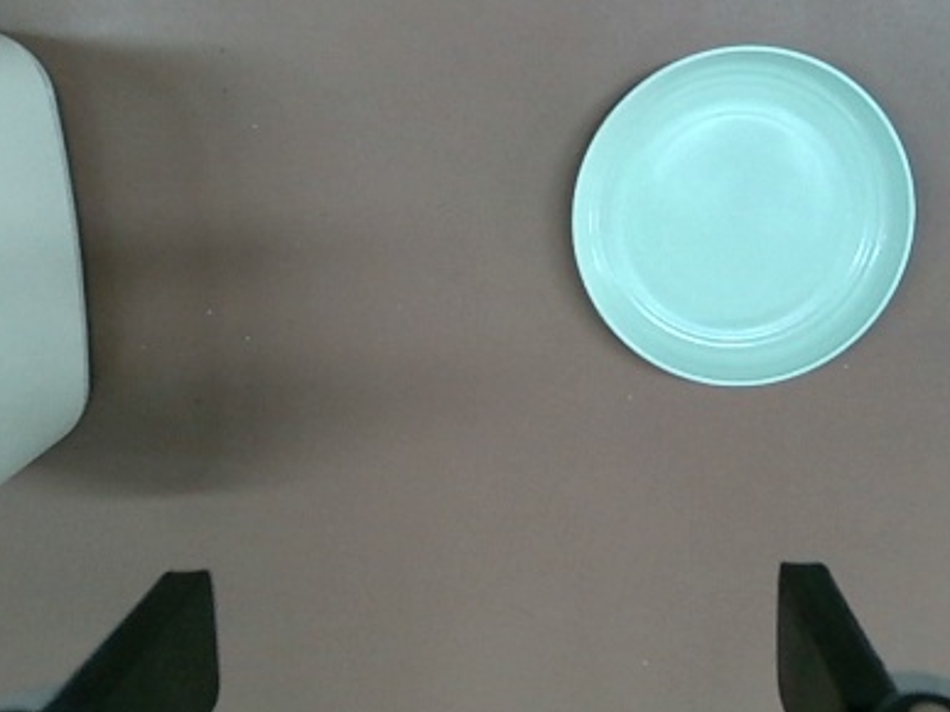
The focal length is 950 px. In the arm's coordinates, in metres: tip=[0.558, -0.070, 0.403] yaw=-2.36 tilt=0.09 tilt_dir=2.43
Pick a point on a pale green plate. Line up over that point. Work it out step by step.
Pale green plate: pixel (742, 217)
Where the gripper would land: (541, 213)
Offset right in the picture ≈ 0.120 m
Offset up in the picture ≈ -0.004 m
Picture right, in the arm's axes = (cos(yaw), sin(yaw)) = (cos(-2.36), sin(-2.36)) = (-0.710, -0.704)
Picture up, in the arm's axes = (-sin(yaw), cos(yaw)) = (0.704, -0.710)
Move = offset right × picture right + offset up × picture up = 0.120 × (-0.710, -0.704) + (-0.004) × (0.704, -0.710) = (-0.088, -0.082) m
New position = tip + move = (0.558, -0.070) + (-0.088, -0.082) = (0.470, -0.152) m
Length of the move = √((-0.088)² + (-0.082)²) = 0.120 m
Lined up already (within 0.02 m)? 0.120 ≥ 0.02, so no
